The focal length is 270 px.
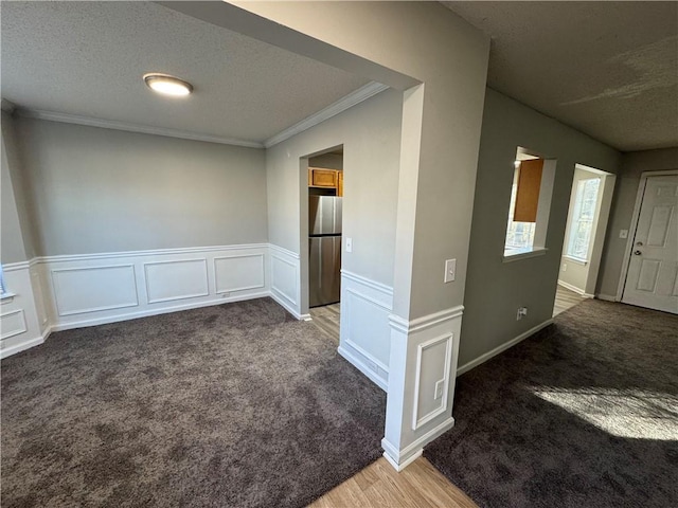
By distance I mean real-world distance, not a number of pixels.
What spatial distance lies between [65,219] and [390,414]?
3.99m

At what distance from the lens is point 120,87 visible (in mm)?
2188

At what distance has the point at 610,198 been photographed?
4348 millimetres

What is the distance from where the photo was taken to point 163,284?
12.3 ft

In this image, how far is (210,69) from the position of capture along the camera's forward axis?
1870mm

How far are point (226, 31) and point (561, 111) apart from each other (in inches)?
114

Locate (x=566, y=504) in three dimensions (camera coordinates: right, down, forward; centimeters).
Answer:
(118, 130, 141)

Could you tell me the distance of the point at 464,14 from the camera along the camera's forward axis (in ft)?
4.33

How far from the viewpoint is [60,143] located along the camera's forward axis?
2.99 m

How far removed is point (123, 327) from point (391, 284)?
131 inches

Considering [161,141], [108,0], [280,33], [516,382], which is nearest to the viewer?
[280,33]

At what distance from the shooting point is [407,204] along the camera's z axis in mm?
1396

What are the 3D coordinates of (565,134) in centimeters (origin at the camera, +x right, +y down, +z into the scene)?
(242, -128, 292)

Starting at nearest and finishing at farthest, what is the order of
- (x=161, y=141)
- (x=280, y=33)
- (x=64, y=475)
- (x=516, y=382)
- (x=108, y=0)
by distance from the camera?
(x=280, y=33)
(x=108, y=0)
(x=64, y=475)
(x=516, y=382)
(x=161, y=141)

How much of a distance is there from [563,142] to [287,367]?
12.1 ft

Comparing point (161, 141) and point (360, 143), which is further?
point (161, 141)

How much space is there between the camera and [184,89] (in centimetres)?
214

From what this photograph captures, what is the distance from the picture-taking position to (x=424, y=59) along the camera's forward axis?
1267mm

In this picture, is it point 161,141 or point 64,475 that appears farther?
point 161,141

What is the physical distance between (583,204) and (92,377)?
7459mm

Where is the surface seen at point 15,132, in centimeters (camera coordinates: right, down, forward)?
(-330, -124, 278)

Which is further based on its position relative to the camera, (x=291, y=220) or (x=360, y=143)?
(x=291, y=220)

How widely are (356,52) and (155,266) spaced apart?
376cm
